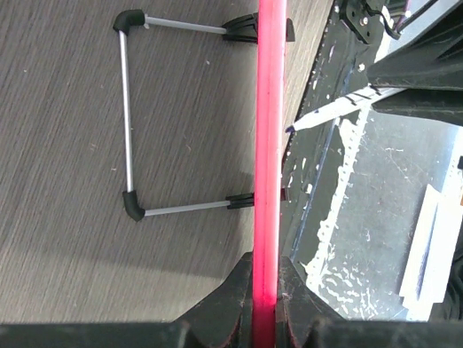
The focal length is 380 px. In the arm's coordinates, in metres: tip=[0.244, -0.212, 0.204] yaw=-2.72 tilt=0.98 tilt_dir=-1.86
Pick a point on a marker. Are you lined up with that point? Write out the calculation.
Marker: pixel (367, 95)
Where the gripper would land, going straight down: (86, 204)
Error right in the image ≈ 0.103 m
Error up in the image ≈ 0.072 m
Image right, in the arm's axes = (cos(yaw), sin(yaw)) = (cos(-2.72), sin(-2.72)) = (-0.912, -0.409)
Image up, in the arm's axes = (-sin(yaw), cos(yaw)) = (0.409, -0.912)
Move = error right · image right + error up · image up = 0.103 · (-0.912, -0.409) + 0.072 · (0.409, -0.912) = (-0.064, -0.108) m
Target = tip + move = (0.244, -0.212) + (-0.064, -0.108) = (0.180, -0.320) m
Length of the move = √((-0.064)² + (-0.108)²) = 0.126 m
Lined up (within 0.02 m)? 0.126 ≥ 0.02, so no
